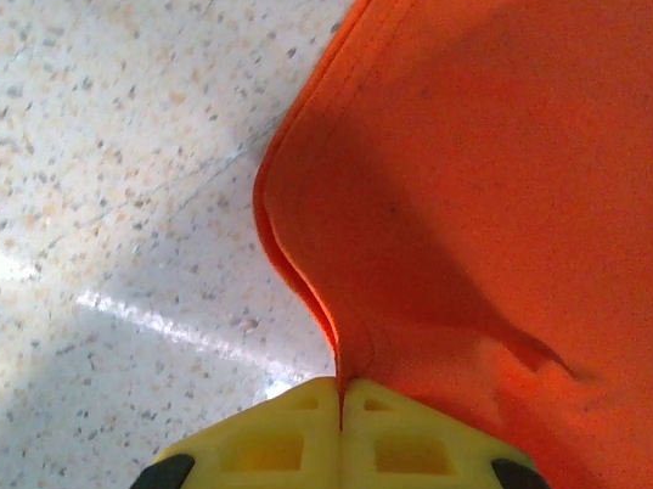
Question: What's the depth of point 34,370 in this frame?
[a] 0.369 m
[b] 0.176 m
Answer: [b]

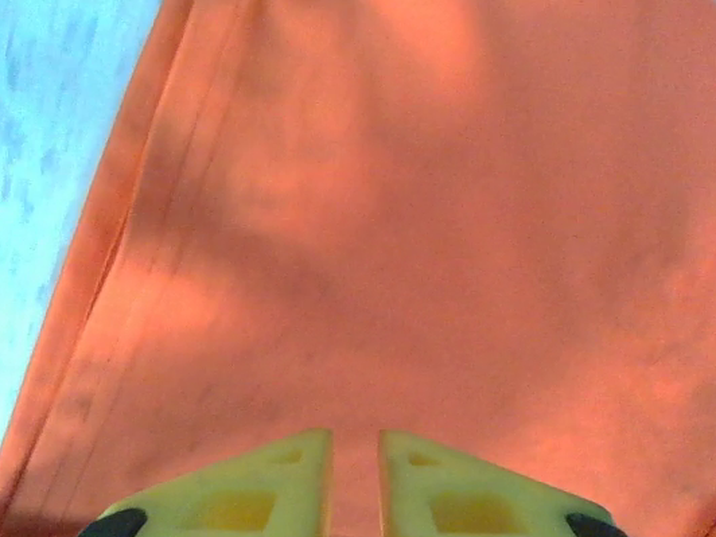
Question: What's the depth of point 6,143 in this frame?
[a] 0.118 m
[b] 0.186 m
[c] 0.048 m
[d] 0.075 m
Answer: [a]

